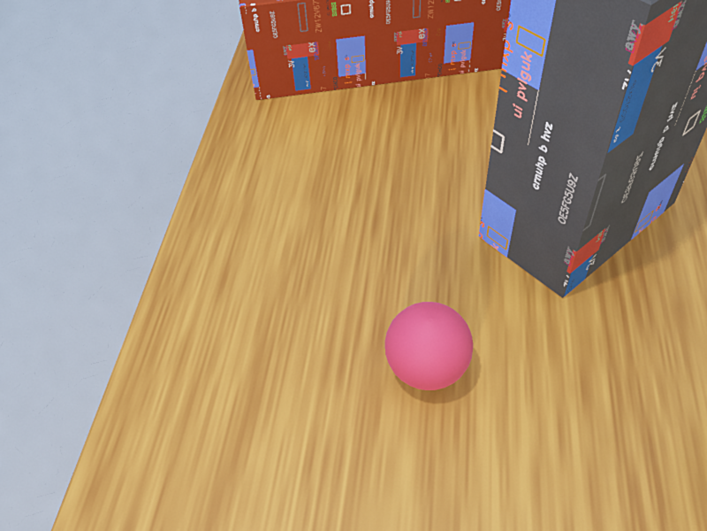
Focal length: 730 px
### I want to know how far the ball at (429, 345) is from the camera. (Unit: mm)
I'd estimate 309 millimeters.

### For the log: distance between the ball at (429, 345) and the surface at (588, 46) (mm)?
Somewhere around 134 millimeters.

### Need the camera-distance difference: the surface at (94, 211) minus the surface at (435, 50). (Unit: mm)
That's about 891 millimeters.

